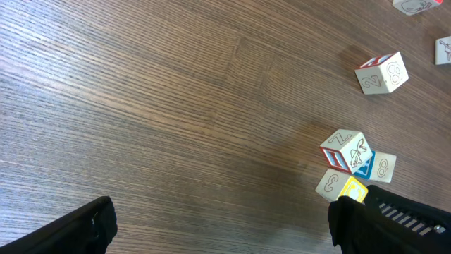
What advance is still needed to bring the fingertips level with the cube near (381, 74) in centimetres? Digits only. 14.7
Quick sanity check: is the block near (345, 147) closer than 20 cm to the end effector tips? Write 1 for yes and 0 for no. 1
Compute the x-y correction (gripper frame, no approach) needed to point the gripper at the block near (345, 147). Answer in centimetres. right: 11.1 and down: 3.7
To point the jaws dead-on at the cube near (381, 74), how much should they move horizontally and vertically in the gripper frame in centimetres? right: 14.9 and up: 2.3
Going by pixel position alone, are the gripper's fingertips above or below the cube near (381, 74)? below
